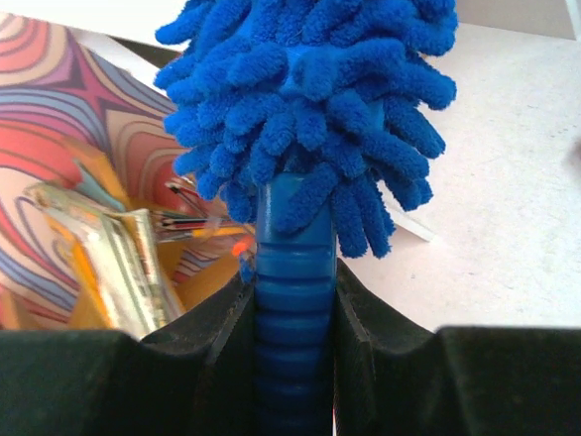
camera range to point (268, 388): 0.110m
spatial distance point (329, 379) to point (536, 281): 0.308m
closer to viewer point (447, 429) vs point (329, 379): point (447, 429)
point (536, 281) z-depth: 0.339m
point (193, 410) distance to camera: 0.057m
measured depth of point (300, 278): 0.110m
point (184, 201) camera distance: 0.513m
